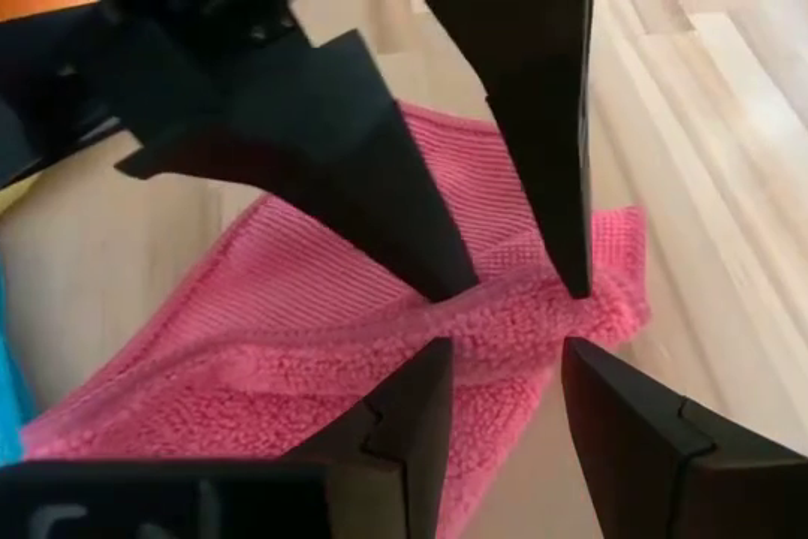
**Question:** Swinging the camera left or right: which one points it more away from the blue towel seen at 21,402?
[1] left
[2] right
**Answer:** [2] right

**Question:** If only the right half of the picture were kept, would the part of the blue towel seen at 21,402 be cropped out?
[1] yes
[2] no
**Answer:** [1] yes

